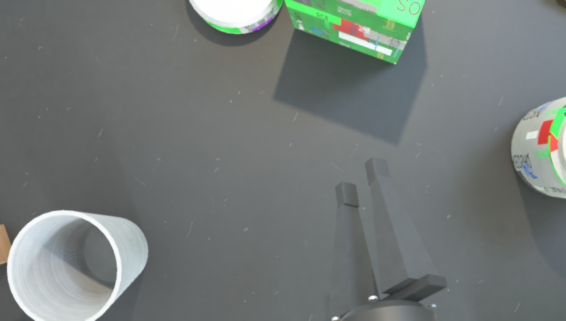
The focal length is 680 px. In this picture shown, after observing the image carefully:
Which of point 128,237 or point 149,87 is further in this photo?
point 149,87

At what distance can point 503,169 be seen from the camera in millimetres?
586

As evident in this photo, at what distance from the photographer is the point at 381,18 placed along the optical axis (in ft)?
1.464

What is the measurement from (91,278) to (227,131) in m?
0.178

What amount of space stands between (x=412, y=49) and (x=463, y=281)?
0.206 m

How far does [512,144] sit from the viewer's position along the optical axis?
577 mm

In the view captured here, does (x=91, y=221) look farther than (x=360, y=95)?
No

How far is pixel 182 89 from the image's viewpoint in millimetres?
613

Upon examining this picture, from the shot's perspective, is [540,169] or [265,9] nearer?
[540,169]

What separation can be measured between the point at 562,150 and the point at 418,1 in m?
0.139

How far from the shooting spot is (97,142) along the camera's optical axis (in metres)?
0.619

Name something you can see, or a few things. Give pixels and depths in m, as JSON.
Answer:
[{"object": "cup", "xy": [74, 264], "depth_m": 0.596}]

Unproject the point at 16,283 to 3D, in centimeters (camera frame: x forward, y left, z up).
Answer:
(51.2, 20.1, -9.2)

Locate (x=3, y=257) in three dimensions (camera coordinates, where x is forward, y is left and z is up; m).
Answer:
(0.605, 0.249, -0.086)

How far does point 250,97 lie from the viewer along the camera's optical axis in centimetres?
60.7

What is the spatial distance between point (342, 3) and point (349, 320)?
20.6 centimetres

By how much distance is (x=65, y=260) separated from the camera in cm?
58.4

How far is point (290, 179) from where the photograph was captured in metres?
0.603
